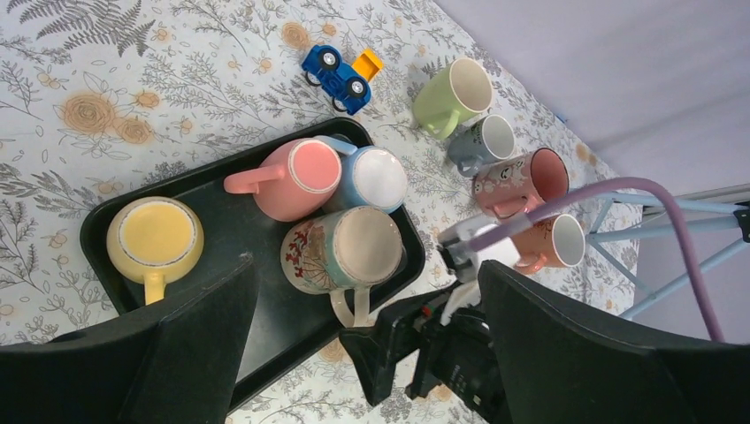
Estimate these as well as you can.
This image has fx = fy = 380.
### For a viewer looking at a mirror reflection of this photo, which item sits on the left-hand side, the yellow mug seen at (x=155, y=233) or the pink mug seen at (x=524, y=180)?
the pink mug

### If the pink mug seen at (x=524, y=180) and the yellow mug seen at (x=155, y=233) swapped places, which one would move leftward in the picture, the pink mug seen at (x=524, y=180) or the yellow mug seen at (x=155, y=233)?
the pink mug

